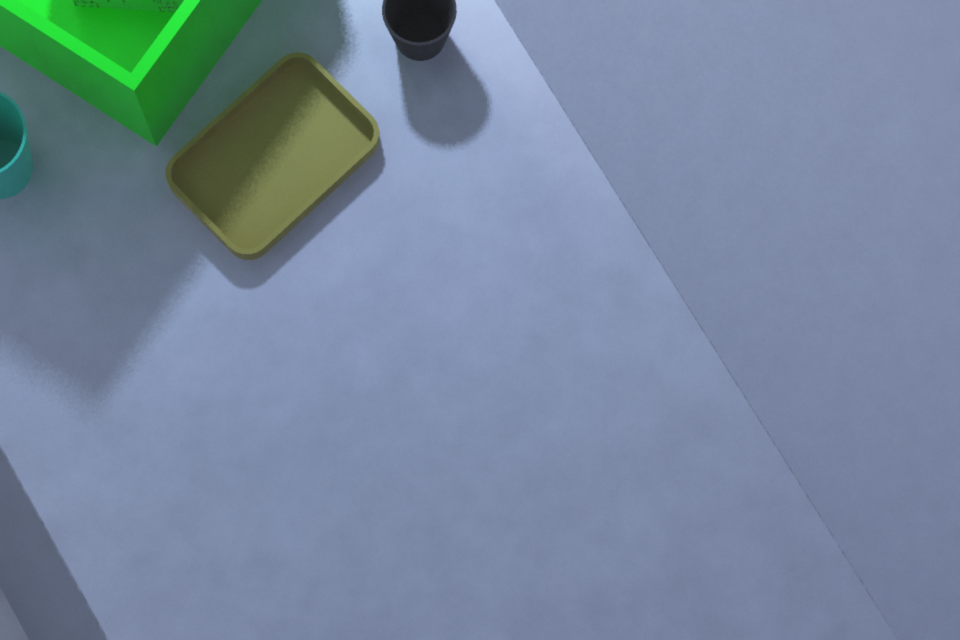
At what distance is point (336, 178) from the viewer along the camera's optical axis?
2330mm

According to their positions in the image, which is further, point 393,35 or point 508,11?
point 508,11

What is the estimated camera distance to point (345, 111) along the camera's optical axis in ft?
7.764

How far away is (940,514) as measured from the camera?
10.614ft

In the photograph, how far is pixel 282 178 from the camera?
7.708ft

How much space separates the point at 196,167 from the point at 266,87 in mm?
108

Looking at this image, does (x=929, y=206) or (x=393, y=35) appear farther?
(x=929, y=206)

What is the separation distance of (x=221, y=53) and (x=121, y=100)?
0.150 meters

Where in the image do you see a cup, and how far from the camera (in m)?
(419,25), 2.388 m

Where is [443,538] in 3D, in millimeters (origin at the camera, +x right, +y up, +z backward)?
(-35, -210, -2270)

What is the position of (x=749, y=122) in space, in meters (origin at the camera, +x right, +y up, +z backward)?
(0.384, 0.281, -3.364)

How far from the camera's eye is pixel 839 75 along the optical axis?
3.382 m

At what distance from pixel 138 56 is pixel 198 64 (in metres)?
0.085

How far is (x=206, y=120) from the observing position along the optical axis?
2.366 m

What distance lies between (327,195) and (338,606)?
40.7cm

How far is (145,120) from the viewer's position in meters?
2.280

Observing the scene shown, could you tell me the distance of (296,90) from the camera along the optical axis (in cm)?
237.1

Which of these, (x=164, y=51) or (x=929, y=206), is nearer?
(x=164, y=51)
